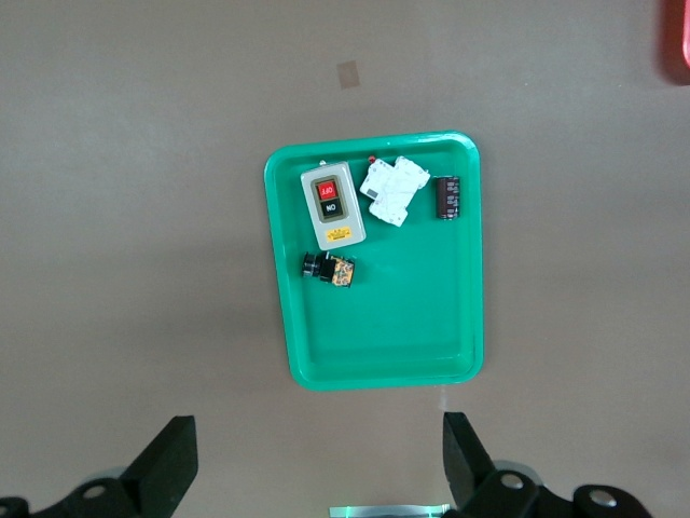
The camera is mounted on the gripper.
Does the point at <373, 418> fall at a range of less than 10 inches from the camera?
no
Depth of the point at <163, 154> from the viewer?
About 21.5 inches.
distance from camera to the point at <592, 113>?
Looks like 19.8 inches.
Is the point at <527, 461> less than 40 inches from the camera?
yes
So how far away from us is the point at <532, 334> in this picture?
Somewhere near 22.7 inches.
